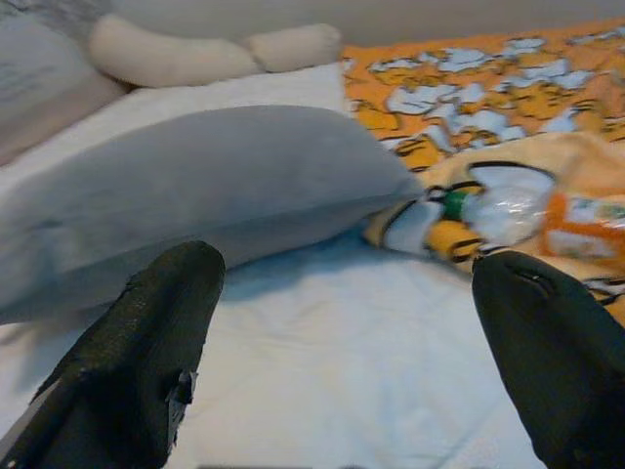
What is the distance between the camera and pixel column 399, row 267?
~0.417 m

Distance between pixel column 494, row 188 and the soft grey pillow at column 196, row 187 please
~0.288 m

Along the viewing direction, how far away is the soft grey pillow at column 196, row 187?
~0.351 m

How much more remote from the camera is pixel column 494, row 188 than pixel column 20, row 297?
~0.084 m

Looking at this photo, is pixel column 262, row 219 or pixel column 261, row 256 farther from where the picture was taken?
pixel column 261, row 256

